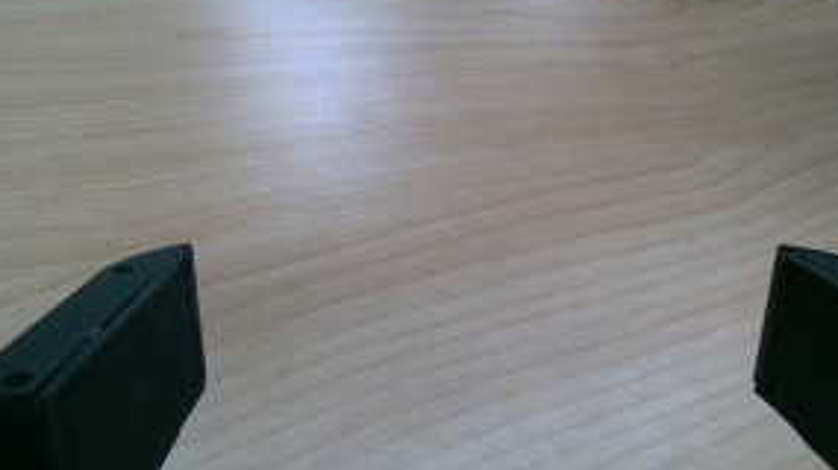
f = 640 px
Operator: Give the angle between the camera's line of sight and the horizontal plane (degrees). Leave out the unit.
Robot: 47
